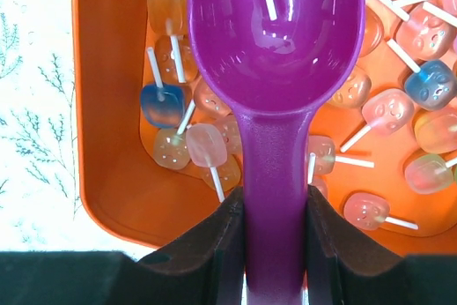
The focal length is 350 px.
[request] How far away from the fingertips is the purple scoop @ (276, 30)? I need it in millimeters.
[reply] Looks like 67 mm.
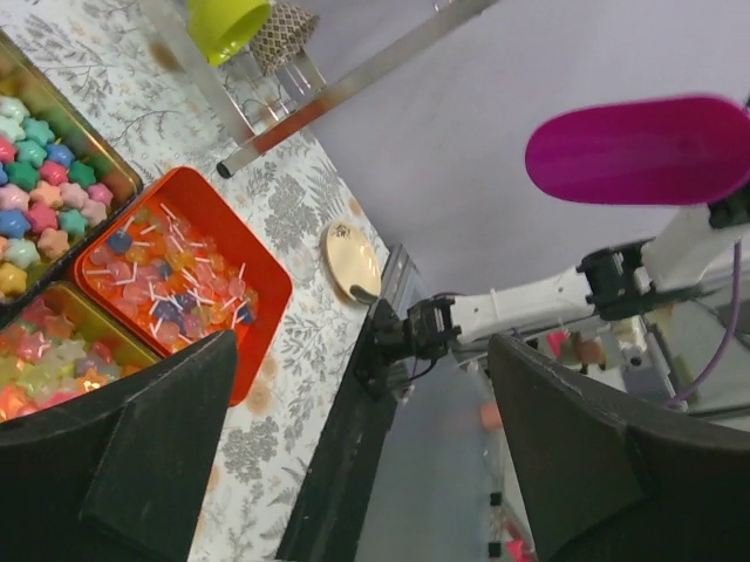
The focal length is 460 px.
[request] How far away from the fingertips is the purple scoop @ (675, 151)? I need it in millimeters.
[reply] Looks like 219 mm.
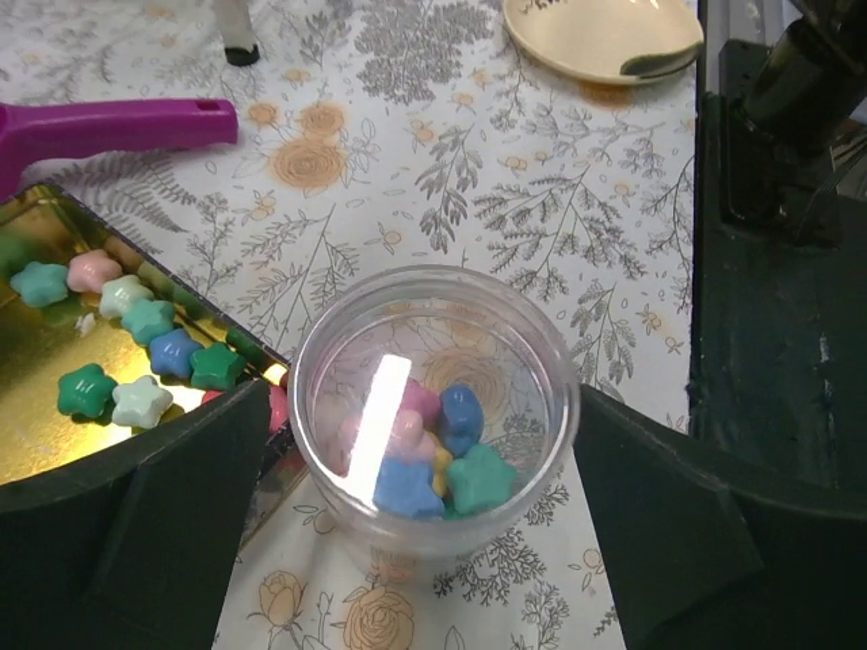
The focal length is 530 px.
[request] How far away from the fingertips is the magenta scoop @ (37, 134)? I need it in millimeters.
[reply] Looks like 259 mm.
